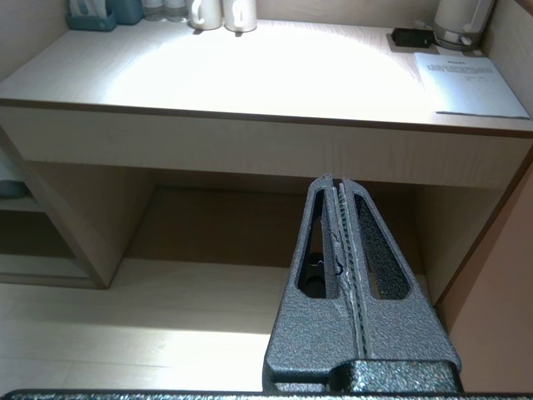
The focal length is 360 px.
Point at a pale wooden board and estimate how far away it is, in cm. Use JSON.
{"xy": [57, 135], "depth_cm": 77.8}
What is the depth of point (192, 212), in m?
1.519
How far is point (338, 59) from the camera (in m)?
0.900
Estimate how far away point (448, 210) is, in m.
1.165
